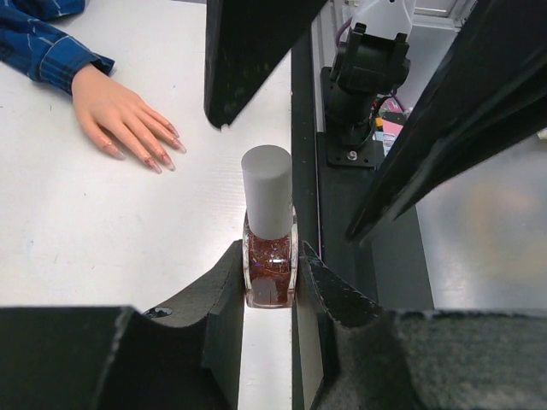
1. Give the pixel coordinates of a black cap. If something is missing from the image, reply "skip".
skip
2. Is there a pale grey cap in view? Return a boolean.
true
